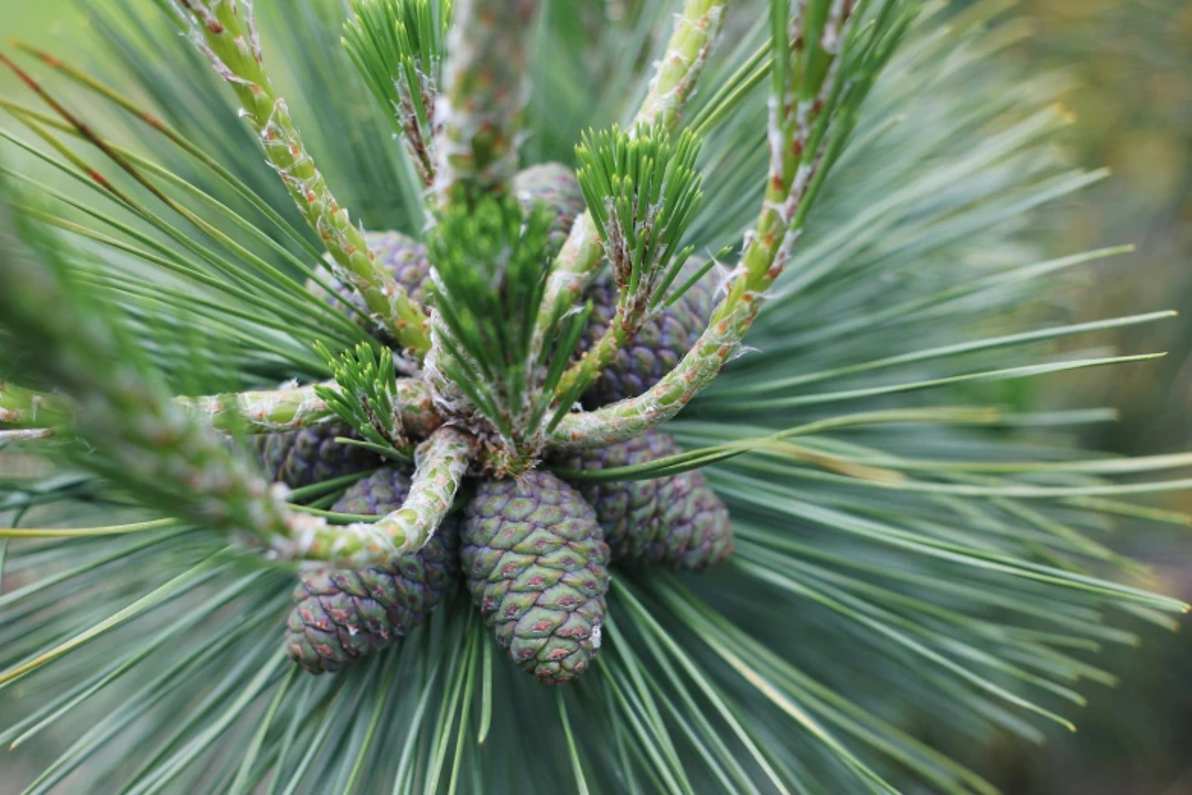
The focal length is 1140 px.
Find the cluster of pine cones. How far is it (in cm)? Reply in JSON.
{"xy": [521, 517], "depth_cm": 28.1}
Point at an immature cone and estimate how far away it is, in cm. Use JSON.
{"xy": [538, 571], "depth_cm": 27.5}
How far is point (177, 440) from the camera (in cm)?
18.3
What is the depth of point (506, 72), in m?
0.20
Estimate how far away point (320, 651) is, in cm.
27.9
